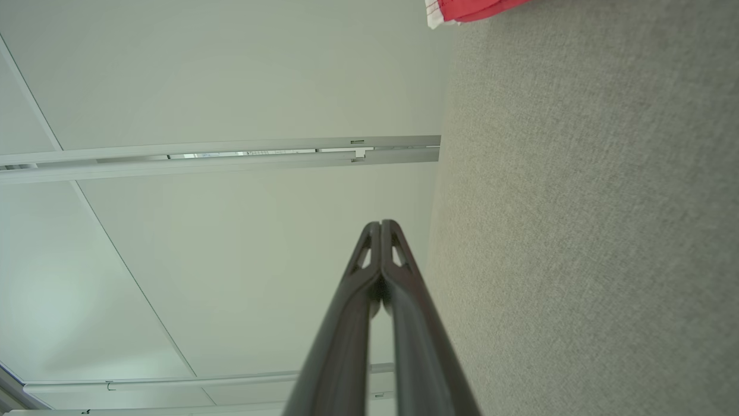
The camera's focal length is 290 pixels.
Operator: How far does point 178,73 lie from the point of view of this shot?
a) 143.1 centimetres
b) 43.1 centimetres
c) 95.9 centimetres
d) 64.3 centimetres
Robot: d)
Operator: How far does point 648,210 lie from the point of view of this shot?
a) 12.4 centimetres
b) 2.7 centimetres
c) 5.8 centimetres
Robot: a)
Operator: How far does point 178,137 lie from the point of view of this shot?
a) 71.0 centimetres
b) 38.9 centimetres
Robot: a)
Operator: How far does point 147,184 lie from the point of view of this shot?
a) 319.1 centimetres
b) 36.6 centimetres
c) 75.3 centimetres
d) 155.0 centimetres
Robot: c)
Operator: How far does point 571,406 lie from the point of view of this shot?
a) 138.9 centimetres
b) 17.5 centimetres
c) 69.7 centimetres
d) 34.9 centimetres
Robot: b)
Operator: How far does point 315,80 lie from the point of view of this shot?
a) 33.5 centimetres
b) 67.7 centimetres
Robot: b)
